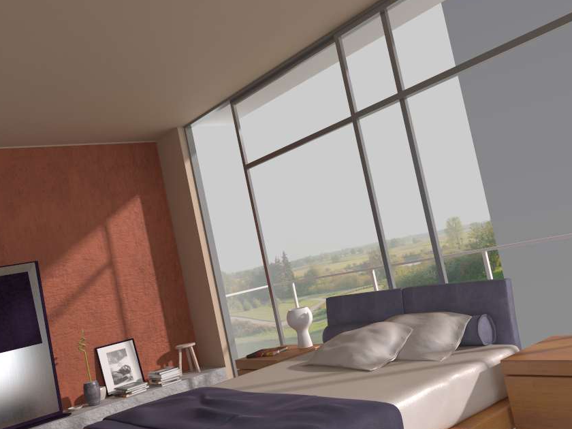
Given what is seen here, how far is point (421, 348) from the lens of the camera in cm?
369

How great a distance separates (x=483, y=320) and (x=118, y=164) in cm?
497

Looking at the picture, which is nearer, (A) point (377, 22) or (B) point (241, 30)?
(B) point (241, 30)

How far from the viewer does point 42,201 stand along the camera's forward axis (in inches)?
261

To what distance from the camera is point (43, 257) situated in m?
6.52

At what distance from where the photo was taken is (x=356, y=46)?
226 inches

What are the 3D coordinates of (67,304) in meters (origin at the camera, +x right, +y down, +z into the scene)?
(-2.41, 0.98, 6.57)

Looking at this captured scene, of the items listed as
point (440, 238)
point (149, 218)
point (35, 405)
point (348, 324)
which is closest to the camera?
point (348, 324)

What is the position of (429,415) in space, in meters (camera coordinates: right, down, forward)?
(0.71, 0.99, 2.97)

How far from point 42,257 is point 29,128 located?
142cm

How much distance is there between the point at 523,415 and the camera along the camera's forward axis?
3170 mm

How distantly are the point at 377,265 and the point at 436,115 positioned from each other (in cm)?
640

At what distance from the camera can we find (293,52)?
18.1 feet

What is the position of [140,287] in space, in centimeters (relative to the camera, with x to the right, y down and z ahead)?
(-173, 87, 713)

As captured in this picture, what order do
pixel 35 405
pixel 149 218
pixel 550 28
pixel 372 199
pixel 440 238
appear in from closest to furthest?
pixel 550 28 → pixel 372 199 → pixel 35 405 → pixel 149 218 → pixel 440 238

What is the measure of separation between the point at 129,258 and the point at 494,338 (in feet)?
15.2

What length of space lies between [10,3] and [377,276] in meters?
21.2

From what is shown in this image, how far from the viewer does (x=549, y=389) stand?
120 inches

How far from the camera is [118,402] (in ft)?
20.1

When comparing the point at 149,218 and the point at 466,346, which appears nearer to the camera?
the point at 466,346

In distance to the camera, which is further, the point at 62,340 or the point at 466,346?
the point at 62,340

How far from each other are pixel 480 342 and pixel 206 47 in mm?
3088

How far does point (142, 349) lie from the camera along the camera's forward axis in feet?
23.0
